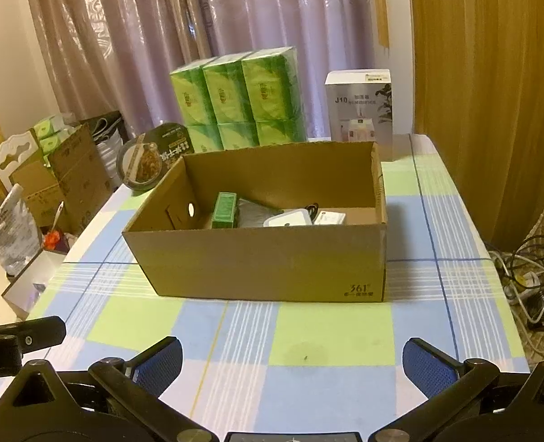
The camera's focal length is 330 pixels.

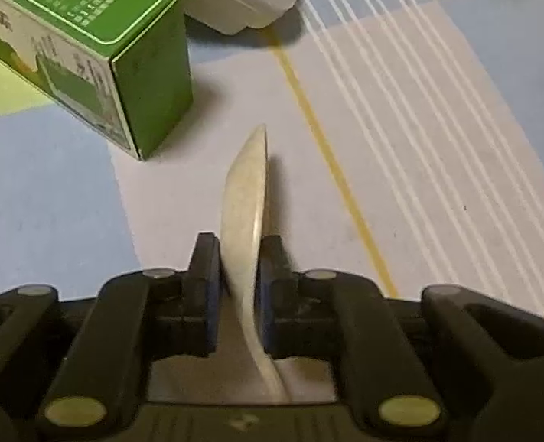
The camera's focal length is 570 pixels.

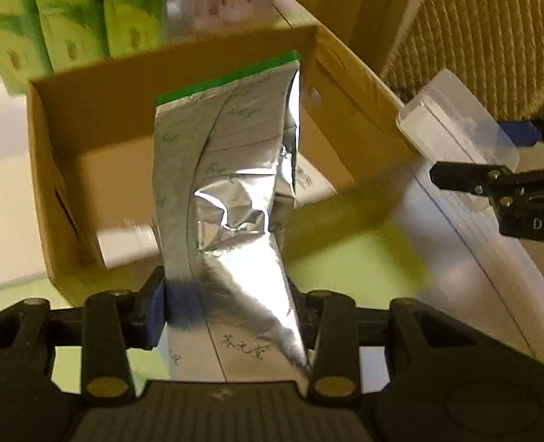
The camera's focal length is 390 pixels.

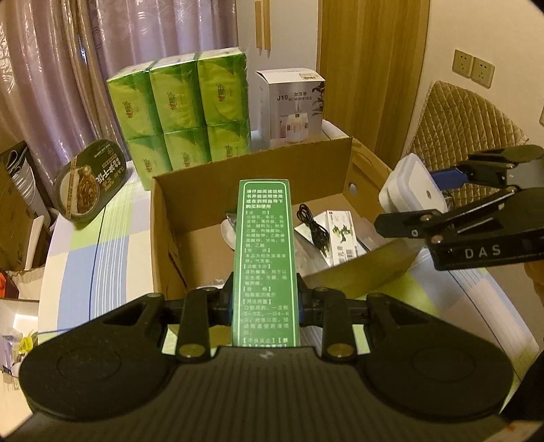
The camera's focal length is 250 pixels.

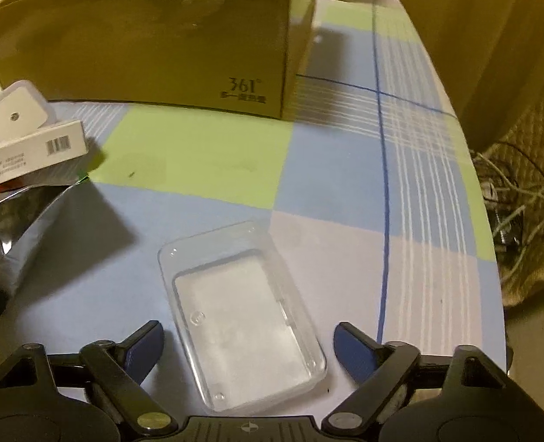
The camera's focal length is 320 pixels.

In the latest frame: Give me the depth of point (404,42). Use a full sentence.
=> The picture puts point (404,42) at a depth of 38.6 cm.
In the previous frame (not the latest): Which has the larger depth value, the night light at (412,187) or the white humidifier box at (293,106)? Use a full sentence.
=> For the night light at (412,187) versus the white humidifier box at (293,106), the deeper object is the white humidifier box.
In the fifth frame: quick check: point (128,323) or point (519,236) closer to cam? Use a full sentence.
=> Between point (519,236) and point (128,323), the nearer to the camera turns out to be point (128,323).
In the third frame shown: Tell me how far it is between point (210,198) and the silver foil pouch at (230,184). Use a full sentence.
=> As the crow flies, point (210,198) to the silver foil pouch at (230,184) is 0.8 cm.
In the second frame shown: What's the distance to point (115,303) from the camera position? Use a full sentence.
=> The range from the camera to point (115,303) is 9.5 cm.
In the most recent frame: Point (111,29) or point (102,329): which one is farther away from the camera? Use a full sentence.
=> Of point (111,29) and point (102,329), the camera is farther from point (111,29).
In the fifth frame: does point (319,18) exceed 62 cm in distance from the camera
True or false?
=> false
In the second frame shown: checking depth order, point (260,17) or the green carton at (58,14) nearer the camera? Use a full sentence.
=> Out of point (260,17) and the green carton at (58,14), closest to the camera is the green carton at (58,14).
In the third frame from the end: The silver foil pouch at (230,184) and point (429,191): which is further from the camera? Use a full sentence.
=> Measured from the camera, the farther of the silver foil pouch at (230,184) and point (429,191) is point (429,191).
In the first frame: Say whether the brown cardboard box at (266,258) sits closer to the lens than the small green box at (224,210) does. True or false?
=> true
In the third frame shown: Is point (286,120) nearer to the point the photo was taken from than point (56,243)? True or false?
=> true
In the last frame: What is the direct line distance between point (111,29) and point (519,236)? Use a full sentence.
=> The estimated distance from point (519,236) to point (111,29) is 72.8 cm.
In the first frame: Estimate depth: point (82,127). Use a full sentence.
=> In camera coordinates, point (82,127) has a depth of 138.0 cm.
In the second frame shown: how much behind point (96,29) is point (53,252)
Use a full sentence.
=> The depth of point (53,252) minus the depth of point (96,29) comes out to 3.5 cm.
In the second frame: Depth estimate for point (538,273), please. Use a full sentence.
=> The z-distance from the camera to point (538,273) is 17.8 cm.
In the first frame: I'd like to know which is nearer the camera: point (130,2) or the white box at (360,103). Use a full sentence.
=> In the depth comparison of point (130,2) and the white box at (360,103), the closer one is the white box at (360,103).
